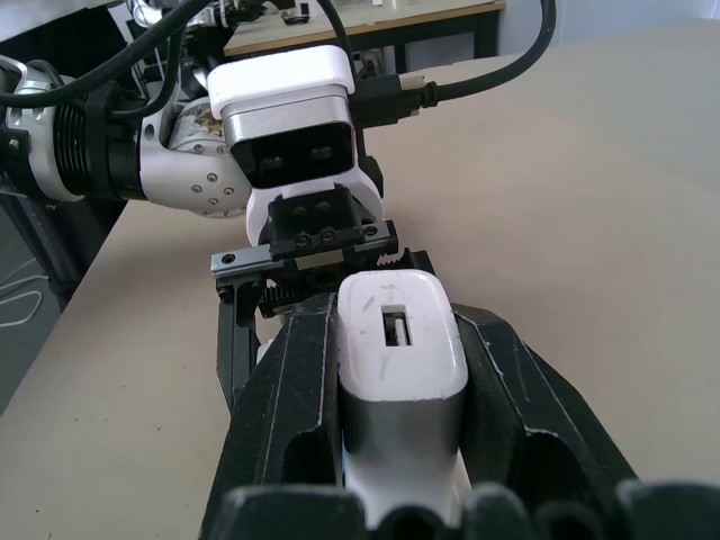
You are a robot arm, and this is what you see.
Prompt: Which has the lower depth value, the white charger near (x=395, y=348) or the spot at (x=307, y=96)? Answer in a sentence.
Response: Comparing the white charger near (x=395, y=348) with the spot at (x=307, y=96), the nearer to the camera is the white charger near (x=395, y=348).

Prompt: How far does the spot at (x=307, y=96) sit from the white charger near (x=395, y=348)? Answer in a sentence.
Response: In the real scene, the white charger near (x=395, y=348) and the spot at (x=307, y=96) are separated by 9.0 centimeters, point to point.

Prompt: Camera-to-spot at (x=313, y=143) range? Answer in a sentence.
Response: The distance from the camera to the spot at (x=313, y=143) is 14.9 centimeters.

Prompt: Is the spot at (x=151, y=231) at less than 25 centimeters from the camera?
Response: Nope.

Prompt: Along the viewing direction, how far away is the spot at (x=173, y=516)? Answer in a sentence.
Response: The depth at the spot at (x=173, y=516) is 15.2 centimeters.

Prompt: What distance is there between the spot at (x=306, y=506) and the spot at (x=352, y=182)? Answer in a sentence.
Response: The distance separating the spot at (x=306, y=506) and the spot at (x=352, y=182) is roughly 16.6 centimeters.

